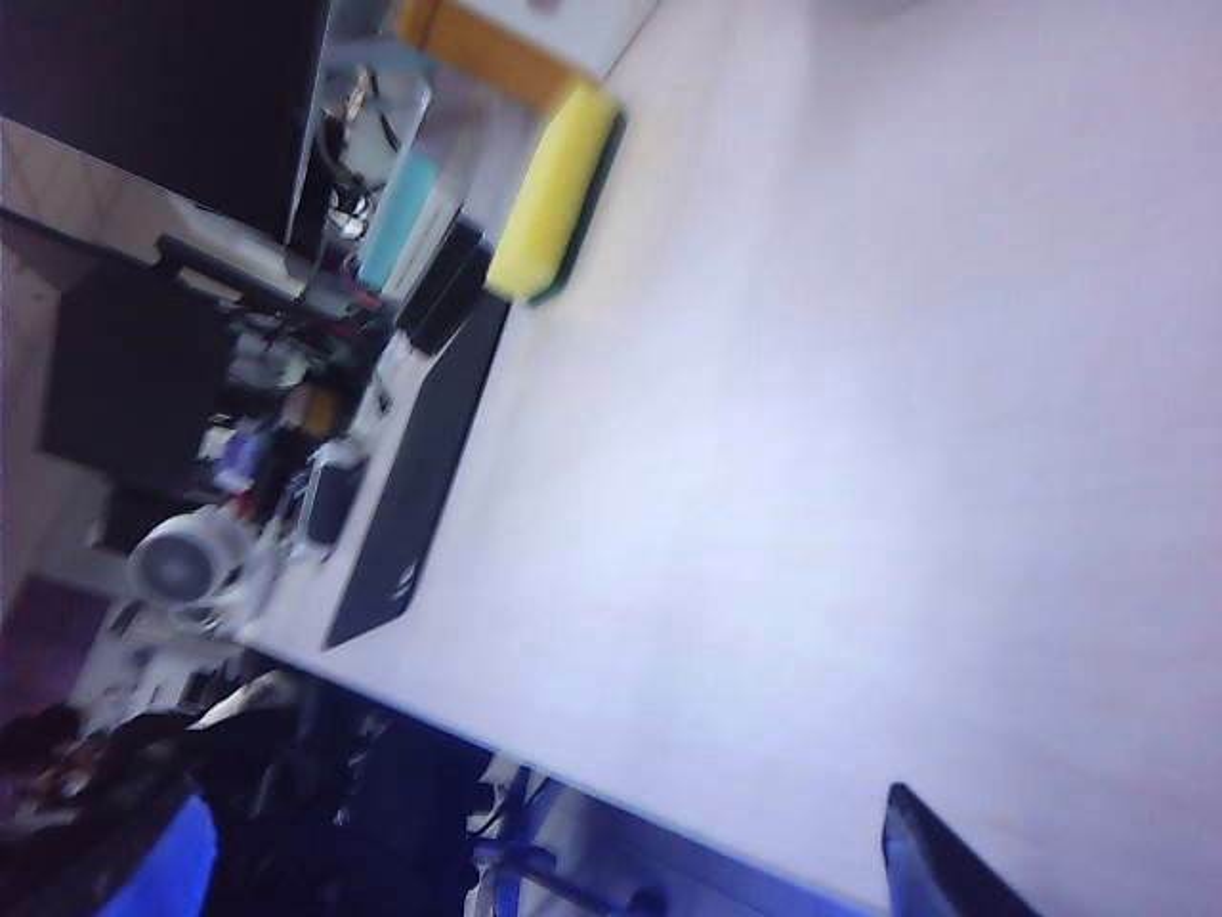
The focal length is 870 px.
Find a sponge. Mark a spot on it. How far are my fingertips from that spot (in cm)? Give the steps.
Where the fingertips would meet: pixel (541, 793), depth ~ 9.6 cm
Sponge: pixel (548, 205), depth ~ 45.7 cm
Forward = object depth - fingertip depth = 45.7 - 9.6 = 36.1 cm
Right of the fingertips ~ -3.0 cm
Down from the fingertips ~ -16.9 cm
Distance = sqrt(forward**2 + right**2 + down**2) = sqrt(36.1**2 + (-3.0)**2 + (-16.9)**2) = 40.0 cm
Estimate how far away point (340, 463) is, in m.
1.065
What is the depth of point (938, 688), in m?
0.127
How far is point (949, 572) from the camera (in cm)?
13.3
